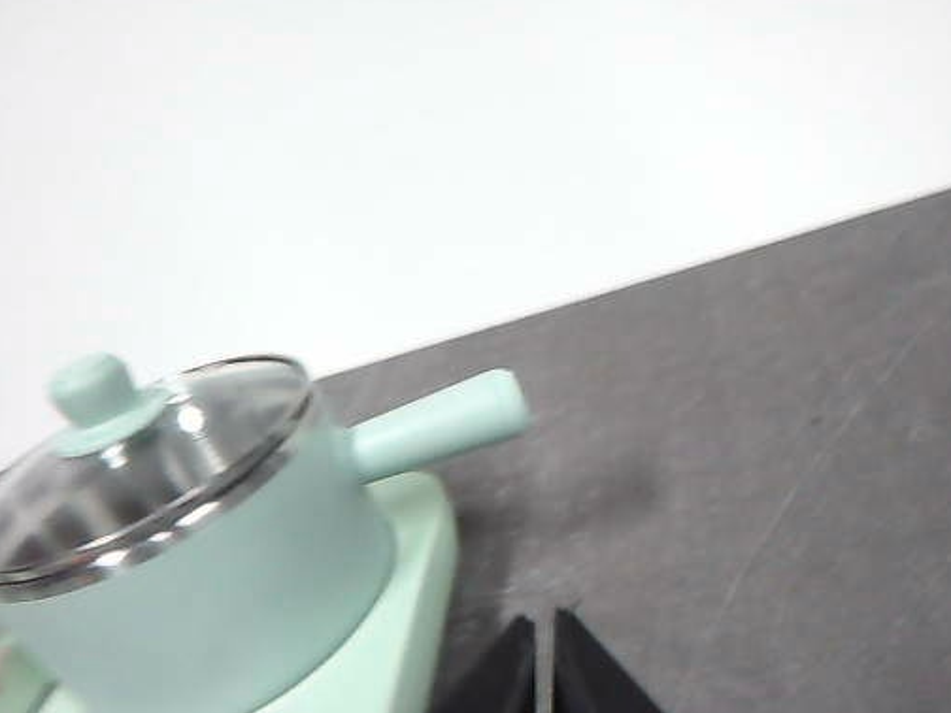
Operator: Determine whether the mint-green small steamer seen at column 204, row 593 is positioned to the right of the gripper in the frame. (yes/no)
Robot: No.
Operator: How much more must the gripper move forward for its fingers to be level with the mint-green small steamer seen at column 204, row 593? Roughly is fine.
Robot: 17 centimeters.
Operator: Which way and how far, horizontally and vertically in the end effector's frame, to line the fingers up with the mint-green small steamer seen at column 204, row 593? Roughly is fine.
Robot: Left by 12 centimeters, then down by 10 centimeters.
